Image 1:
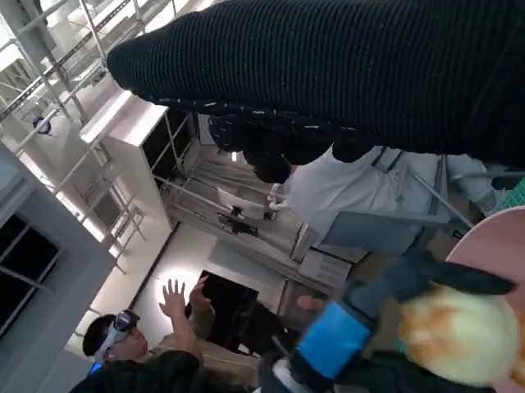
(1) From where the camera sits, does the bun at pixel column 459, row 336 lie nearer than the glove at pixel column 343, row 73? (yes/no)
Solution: no
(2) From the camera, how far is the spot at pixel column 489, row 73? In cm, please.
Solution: ~8.7cm
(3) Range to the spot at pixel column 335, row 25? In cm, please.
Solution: ~9.9cm
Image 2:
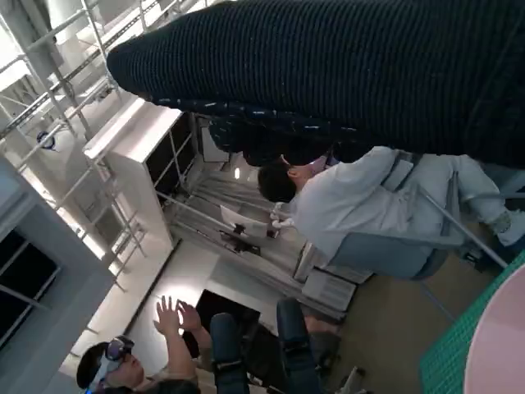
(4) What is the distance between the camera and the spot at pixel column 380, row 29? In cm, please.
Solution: ~6.1cm
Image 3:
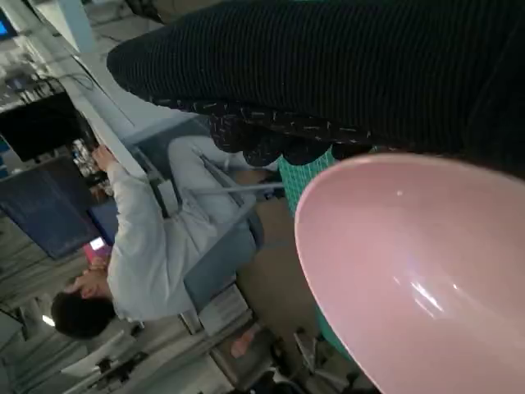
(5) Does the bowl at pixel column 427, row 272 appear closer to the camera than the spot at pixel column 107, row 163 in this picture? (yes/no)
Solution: yes
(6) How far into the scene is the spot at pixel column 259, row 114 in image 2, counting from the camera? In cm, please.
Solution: ~7.5cm
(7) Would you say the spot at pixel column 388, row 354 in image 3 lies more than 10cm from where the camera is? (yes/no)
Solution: yes
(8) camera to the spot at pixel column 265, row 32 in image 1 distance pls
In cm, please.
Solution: ~10.3cm
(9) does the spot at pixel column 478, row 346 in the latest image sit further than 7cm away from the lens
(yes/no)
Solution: yes
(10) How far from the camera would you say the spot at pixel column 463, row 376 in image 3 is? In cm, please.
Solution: ~14.7cm
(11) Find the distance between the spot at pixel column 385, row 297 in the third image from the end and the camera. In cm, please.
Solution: ~21.8cm
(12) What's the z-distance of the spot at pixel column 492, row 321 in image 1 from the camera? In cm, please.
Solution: ~18.3cm
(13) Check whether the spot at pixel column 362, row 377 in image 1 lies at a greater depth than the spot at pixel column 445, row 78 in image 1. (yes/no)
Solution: yes
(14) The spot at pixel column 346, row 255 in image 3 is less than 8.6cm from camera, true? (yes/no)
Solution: no
